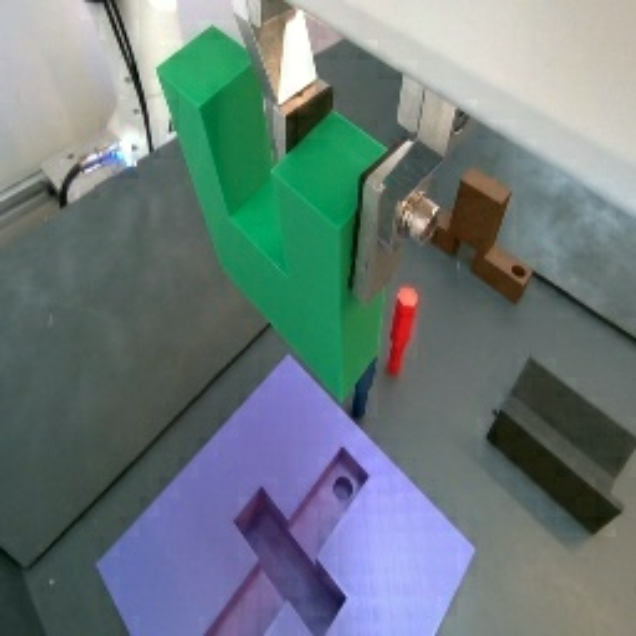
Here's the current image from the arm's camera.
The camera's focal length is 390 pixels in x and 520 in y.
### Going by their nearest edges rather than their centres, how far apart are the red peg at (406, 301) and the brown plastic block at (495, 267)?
around 179 millimetres

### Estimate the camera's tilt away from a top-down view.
around 41°

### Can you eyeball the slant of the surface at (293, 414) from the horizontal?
around 0°

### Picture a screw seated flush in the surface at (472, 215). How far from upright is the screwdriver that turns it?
around 88°

